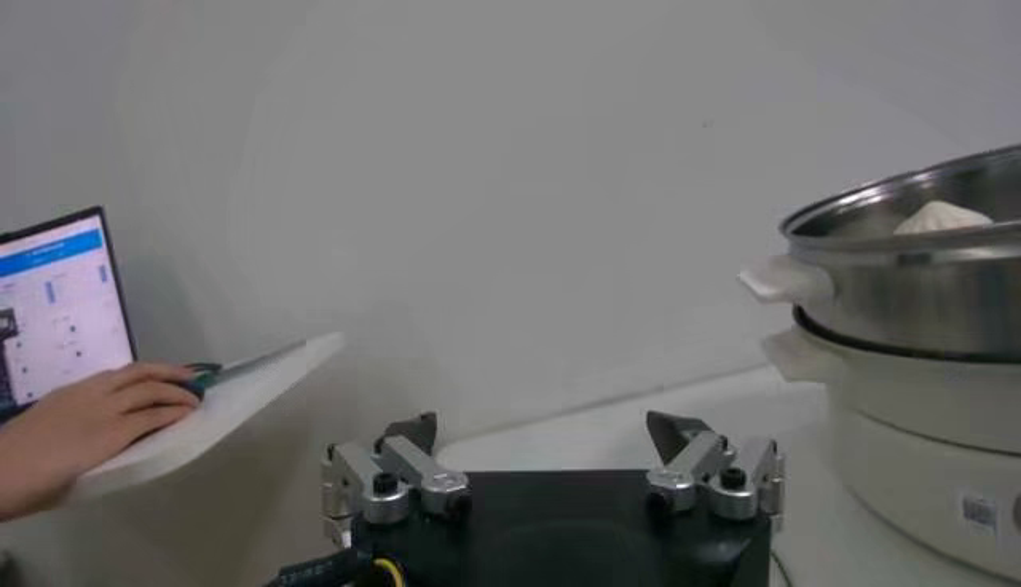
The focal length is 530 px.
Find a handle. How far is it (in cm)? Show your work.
Location: (792, 281)
Endpoints: (739, 277), (831, 281)
Span in the image = sqrt((831 - 739)^2 + (281 - 277)^2) = 92 px
Real span ≈ 6.8 cm
Depth = focal length * real span / span in the image = 530 * 6.8 / 92 = 39.2 cm
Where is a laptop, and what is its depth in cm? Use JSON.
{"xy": [66, 332], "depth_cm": 70.4}
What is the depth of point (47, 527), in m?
0.898
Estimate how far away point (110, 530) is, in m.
0.881
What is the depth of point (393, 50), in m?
0.680
